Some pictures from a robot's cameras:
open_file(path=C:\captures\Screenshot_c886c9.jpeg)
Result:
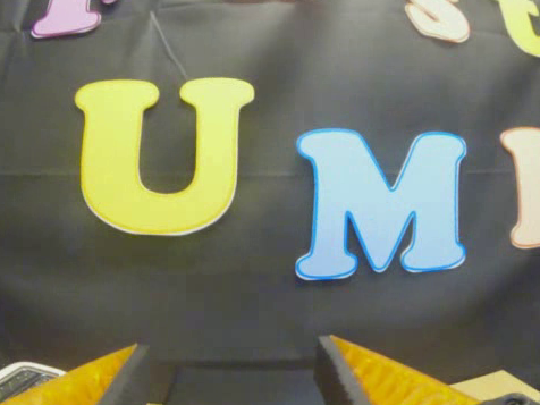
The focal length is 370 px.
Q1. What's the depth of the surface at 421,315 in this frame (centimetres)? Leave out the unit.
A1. 66.9

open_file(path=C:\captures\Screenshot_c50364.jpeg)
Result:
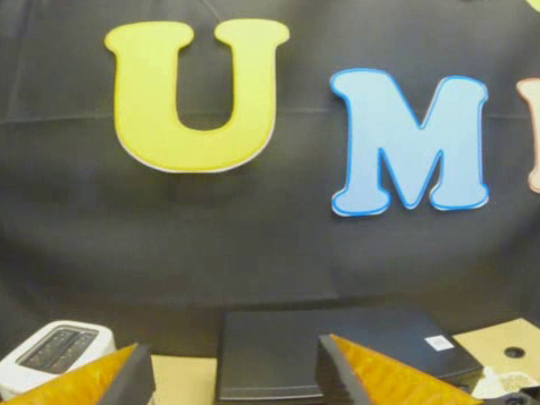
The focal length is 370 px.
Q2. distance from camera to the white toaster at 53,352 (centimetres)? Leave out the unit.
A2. 43.6

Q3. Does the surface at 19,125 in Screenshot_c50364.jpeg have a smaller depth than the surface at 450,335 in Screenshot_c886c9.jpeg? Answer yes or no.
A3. Yes

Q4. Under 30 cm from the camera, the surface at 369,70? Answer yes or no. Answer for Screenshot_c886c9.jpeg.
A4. No

